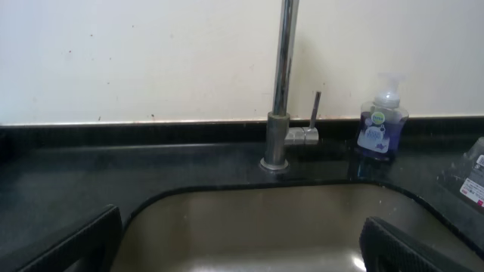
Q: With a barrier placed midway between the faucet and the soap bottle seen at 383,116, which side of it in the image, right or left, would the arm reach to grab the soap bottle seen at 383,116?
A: right
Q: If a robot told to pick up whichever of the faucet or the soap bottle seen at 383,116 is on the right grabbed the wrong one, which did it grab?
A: the faucet
